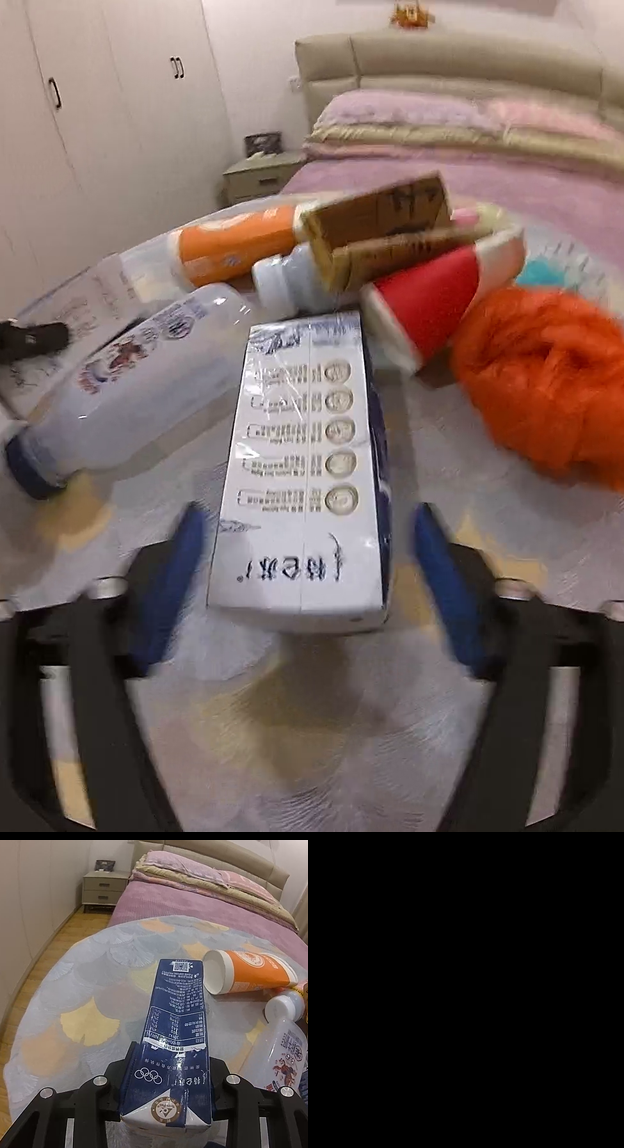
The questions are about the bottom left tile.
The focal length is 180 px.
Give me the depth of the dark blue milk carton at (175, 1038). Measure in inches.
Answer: The depth is 3.6 in.
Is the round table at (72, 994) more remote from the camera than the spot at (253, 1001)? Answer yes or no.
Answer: No.
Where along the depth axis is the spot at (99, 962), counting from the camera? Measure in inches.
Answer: Its depth is about 8.5 in.
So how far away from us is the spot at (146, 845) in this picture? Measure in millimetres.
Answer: 1439 mm.
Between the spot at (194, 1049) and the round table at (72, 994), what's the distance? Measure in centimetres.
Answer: It comes to 14.4 cm.
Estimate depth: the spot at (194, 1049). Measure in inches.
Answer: 3.4 in from the camera.
